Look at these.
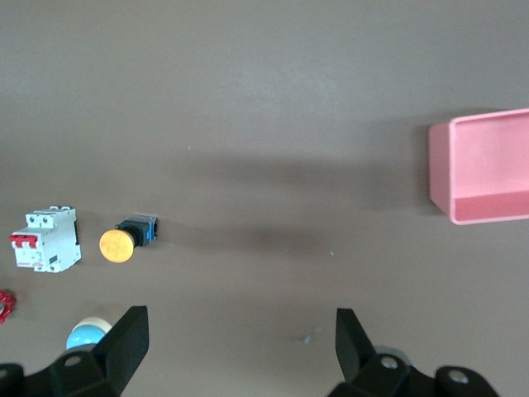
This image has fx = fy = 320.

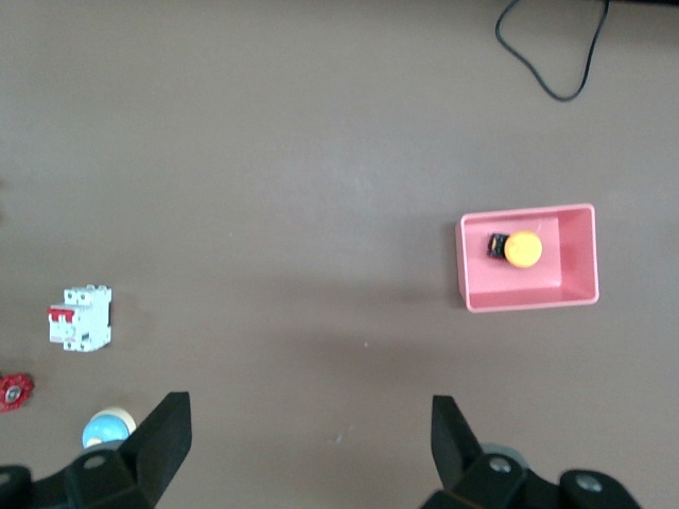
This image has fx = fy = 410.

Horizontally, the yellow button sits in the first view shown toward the left.
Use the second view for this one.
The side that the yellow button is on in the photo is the right.
